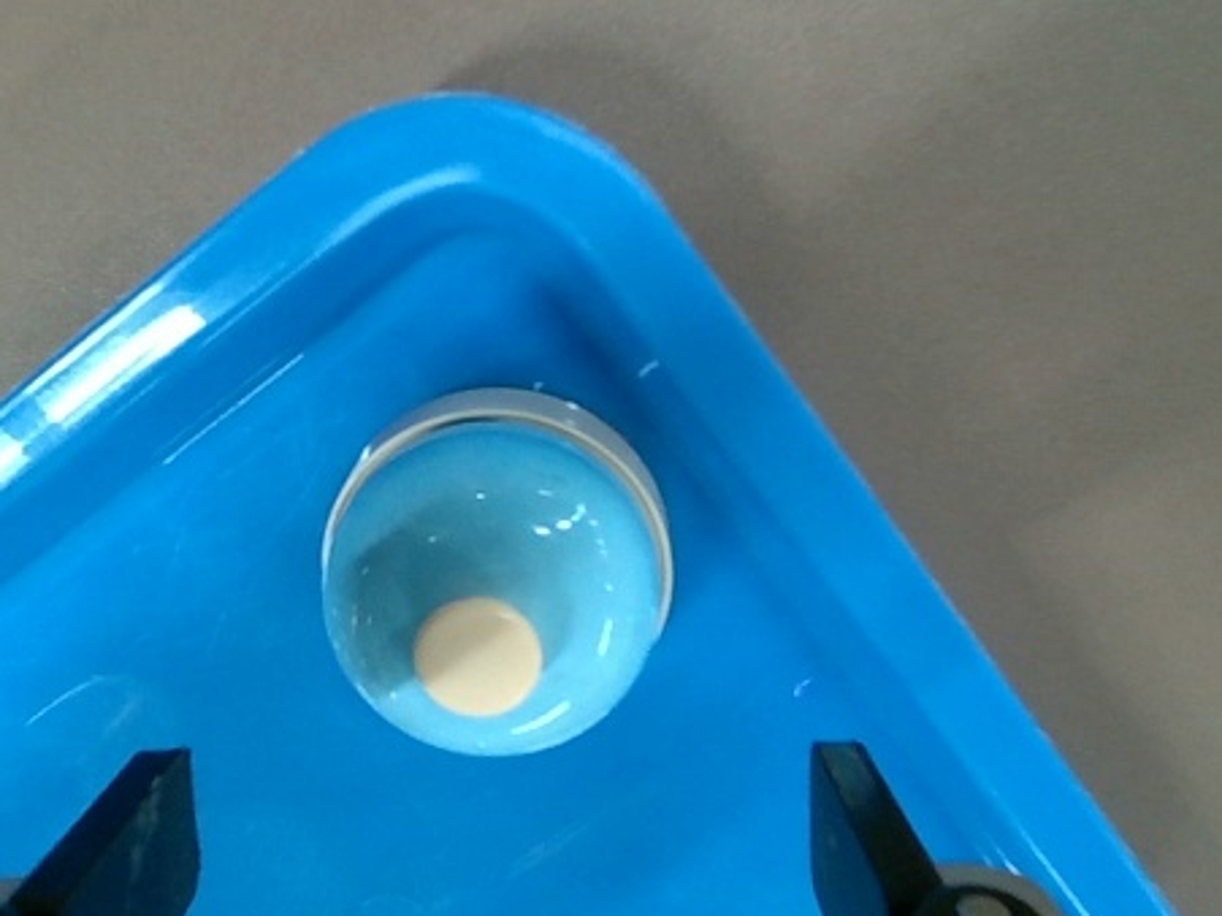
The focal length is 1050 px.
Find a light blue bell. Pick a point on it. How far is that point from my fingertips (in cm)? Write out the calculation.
Where the fingertips would meet: at (500, 765), depth ~ 16.4 cm
Light blue bell: at (499, 605), depth ~ 16.1 cm
Ahead = object depth - fingertip depth = 16.1 - 16.4 = -0.3 cm
Right of the fingertips ~ 0.0 cm
Down from the fingertips ~ -2.6 cm
Straight-line distance = sqrt(ahead**2 + right**2 + down**2) = sqrt((-0.3)**2 + 0.0**2 + (-2.6)**2) = 2.6 cm
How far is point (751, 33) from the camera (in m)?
0.18
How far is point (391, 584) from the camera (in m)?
0.17
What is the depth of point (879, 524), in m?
0.17
